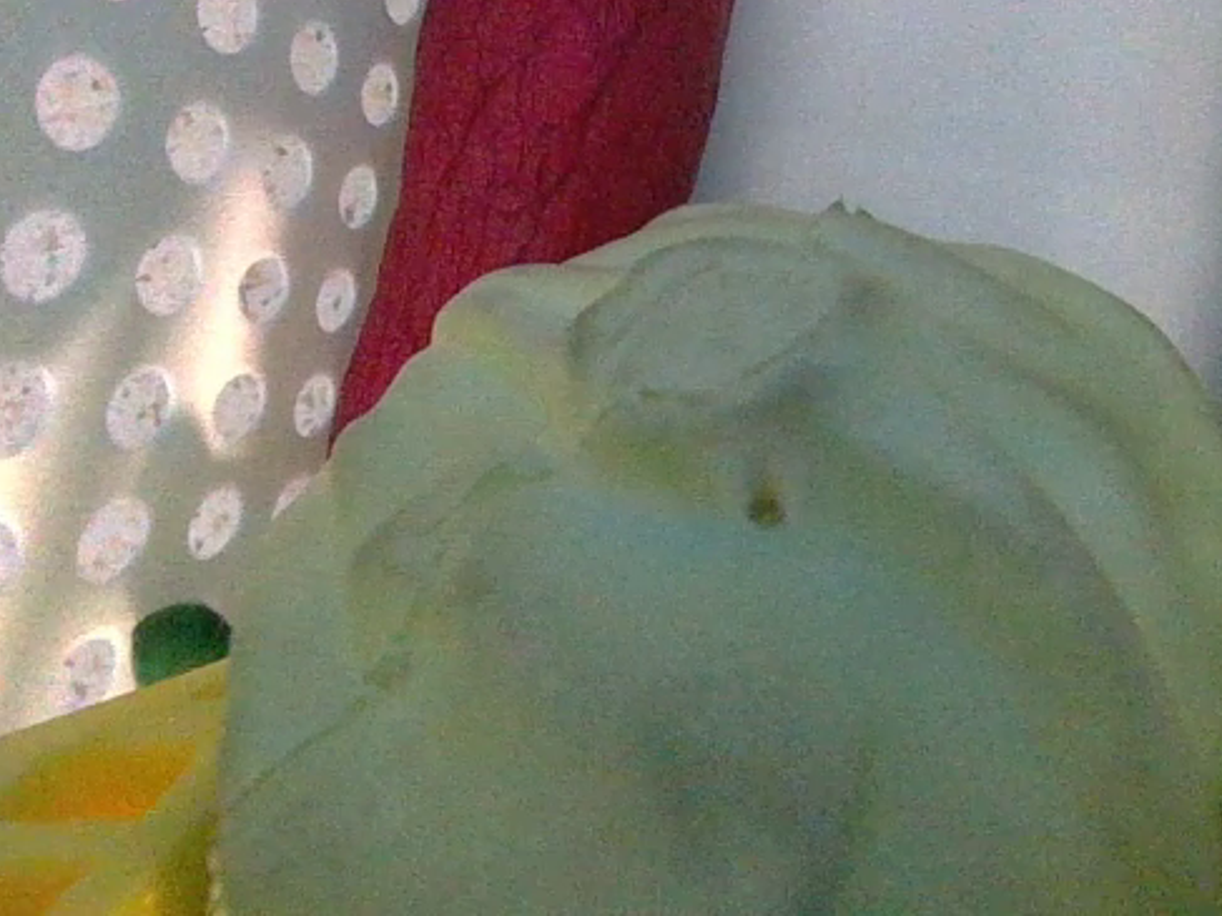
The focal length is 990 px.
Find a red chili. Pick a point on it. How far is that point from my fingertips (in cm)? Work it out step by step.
Where the fingertips would meet: pixel (736, 688), depth ≈ 9.3 cm
Red chili: pixel (575, 26), depth ≈ 11.8 cm
Ahead = object depth − fingertip depth = 11.8 − 9.3 = 2.5 cm
Right of the fingertips ≈ -1.9 cm
Down from the fingertips ≈ -7.0 cm
Distance = √(ahead² + right² + down²) = √(2.5² + (-1.9)² + (-7.0)²) = 7.7 cm
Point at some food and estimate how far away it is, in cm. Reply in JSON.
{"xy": [776, 563], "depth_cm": 5.9}
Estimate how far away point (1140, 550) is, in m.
0.066
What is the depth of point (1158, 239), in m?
0.136
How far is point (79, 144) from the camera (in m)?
0.092
